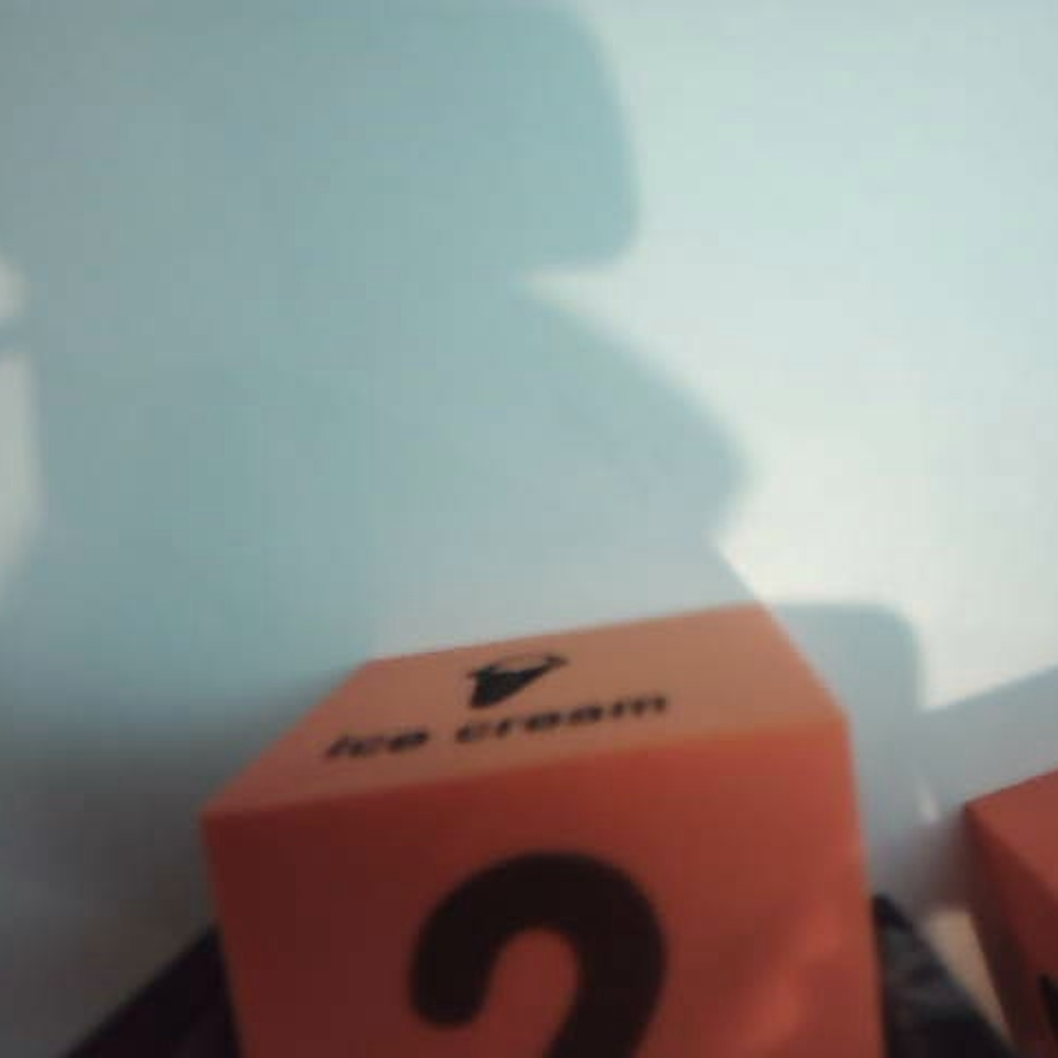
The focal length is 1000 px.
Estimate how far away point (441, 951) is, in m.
0.078
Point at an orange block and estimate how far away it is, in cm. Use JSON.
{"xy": [576, 843], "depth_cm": 7.8}
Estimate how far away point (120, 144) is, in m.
0.121
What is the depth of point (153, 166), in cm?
12.1
